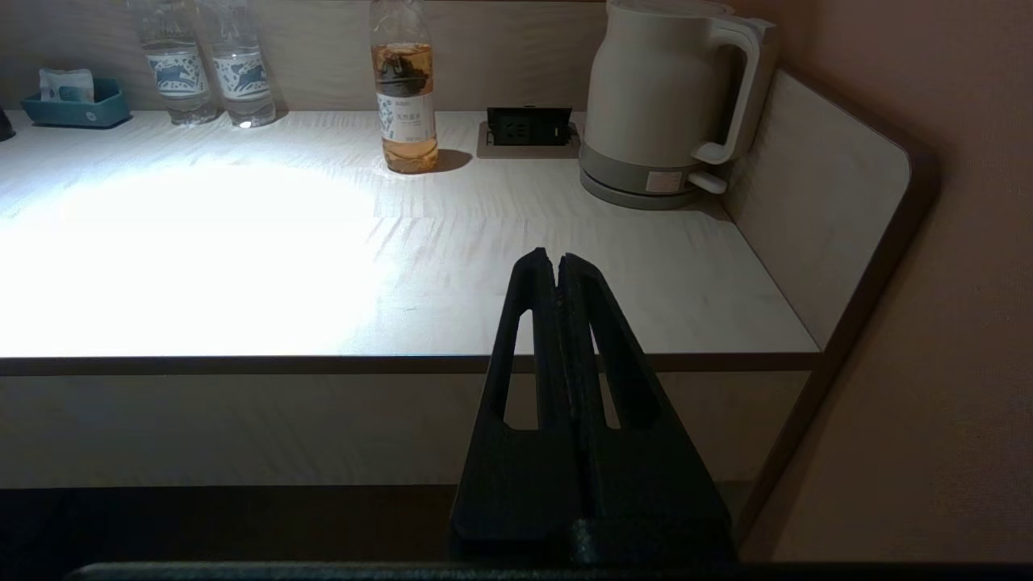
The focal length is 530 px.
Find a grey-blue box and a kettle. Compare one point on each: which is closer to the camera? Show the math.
Grey-blue box: at (102, 114), depth ≈ 71.1 cm
Kettle: at (662, 67), depth ≈ 47.6 cm
Comparison: 47.6 < 71.1
Closer: kettle
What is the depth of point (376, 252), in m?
0.49
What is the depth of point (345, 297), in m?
0.43
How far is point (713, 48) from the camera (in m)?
0.47
